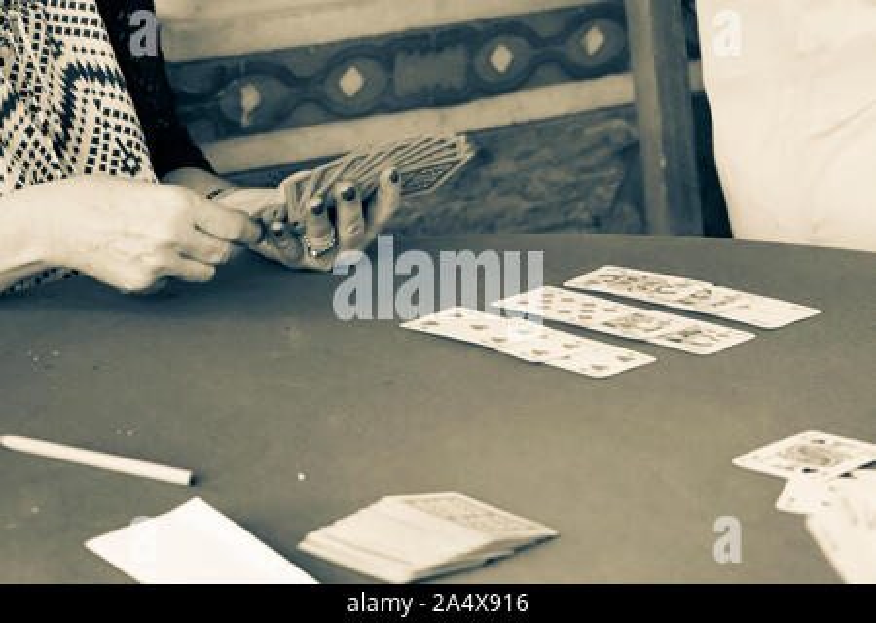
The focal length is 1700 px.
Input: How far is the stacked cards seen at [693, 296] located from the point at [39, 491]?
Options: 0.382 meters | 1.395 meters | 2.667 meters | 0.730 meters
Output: 0.382 meters
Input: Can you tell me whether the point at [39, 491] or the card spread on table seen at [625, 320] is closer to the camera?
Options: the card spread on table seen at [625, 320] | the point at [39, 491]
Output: the point at [39, 491]
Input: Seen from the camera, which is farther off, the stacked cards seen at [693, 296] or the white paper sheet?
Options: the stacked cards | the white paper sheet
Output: the stacked cards
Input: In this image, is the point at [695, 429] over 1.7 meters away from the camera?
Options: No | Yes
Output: No
